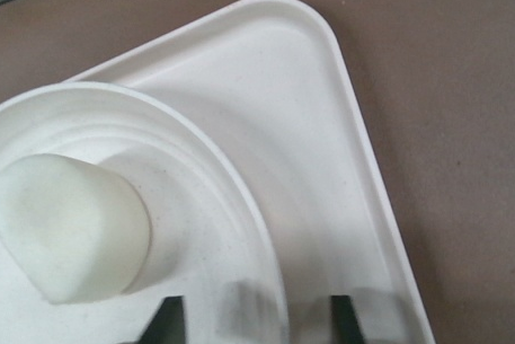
1. After mirroring the image top-to-bottom, is the plate at pixel (67,333) on the right or left side?
Left.
2. For someone being photographed and looking back at this camera, is the plate at pixel (67,333) on their right or left?
Right.
3. Would the bun at pixel (69,229) be in the half of this photo touching the neighbouring image if the neighbour went on the left?
Yes.
